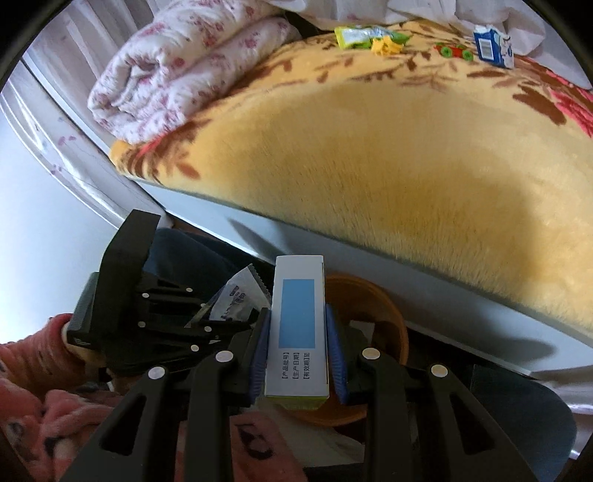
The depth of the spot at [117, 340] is 11.8cm.
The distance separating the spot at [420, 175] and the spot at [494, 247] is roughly 5.9cm.
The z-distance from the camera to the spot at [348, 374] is 7.0cm.
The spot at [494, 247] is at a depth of 8.9cm.
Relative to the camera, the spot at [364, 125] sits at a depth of 14.0cm.
